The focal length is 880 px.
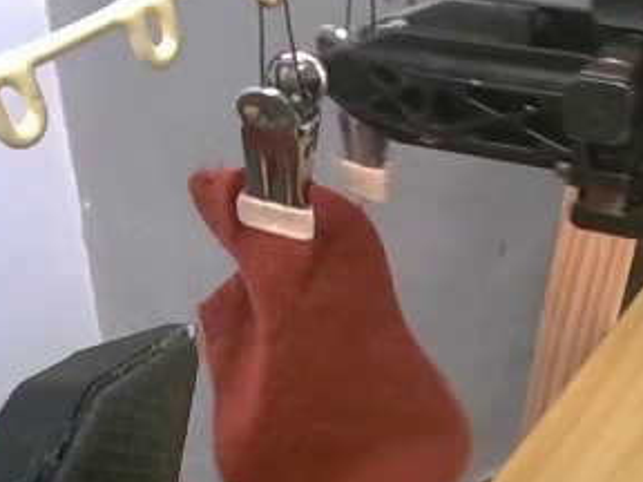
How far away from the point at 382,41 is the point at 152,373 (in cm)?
11.3

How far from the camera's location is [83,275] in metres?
1.10

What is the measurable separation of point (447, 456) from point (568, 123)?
150 mm

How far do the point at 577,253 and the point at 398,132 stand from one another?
1.052 feet

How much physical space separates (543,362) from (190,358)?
1.507 feet

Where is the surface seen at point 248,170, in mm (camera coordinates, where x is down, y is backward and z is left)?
(-16, -203, 16)

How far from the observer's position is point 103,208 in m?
1.03

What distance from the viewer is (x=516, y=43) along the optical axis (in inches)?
7.44

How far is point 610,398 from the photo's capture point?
45.0 centimetres

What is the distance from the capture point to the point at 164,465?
95 mm

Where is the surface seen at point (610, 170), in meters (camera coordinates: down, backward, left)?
(-0.014, -0.168, -0.057)

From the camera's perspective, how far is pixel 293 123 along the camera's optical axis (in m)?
0.19

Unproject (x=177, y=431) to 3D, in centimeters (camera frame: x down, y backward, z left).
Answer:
(2.1, -10.0, 1.6)

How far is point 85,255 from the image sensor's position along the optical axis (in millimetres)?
1087

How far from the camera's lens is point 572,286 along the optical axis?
498 millimetres

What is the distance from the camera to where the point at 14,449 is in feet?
0.24
